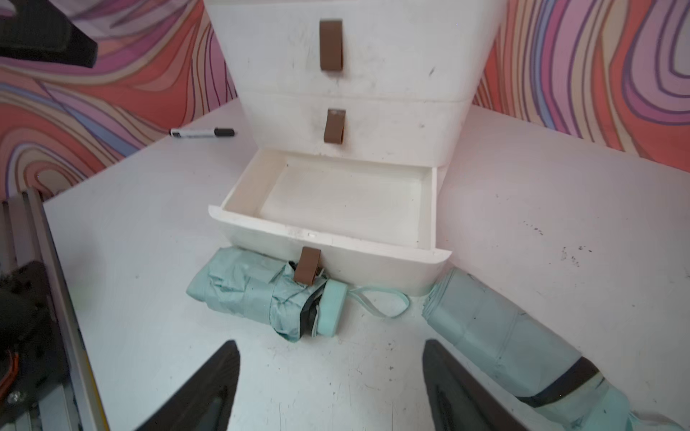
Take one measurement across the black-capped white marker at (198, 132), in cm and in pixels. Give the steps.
Real span ≈ 14.6 cm
Edge pixels: (169, 133), (234, 132)
Span in the image = √((234 - 169)² + (133 - 132)²) = 65 px
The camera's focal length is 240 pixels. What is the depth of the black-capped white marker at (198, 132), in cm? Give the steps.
Depth = focal length · real span / span in the image = 240 · 14.6 / 65 = 53.9 cm
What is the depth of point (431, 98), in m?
0.250
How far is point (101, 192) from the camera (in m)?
0.437
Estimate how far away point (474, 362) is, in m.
0.235
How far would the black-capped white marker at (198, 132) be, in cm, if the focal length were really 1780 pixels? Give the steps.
Depth = focal length · real span / span in the image = 1780 · 14.6 / 65 = 399.8 cm
